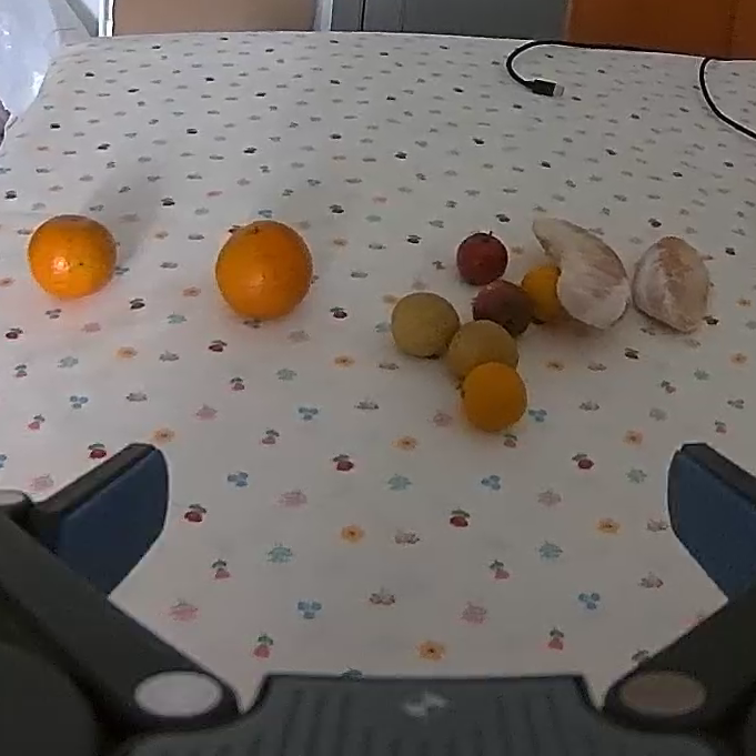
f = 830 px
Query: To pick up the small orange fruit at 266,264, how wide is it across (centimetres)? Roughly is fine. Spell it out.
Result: Four centimetres.
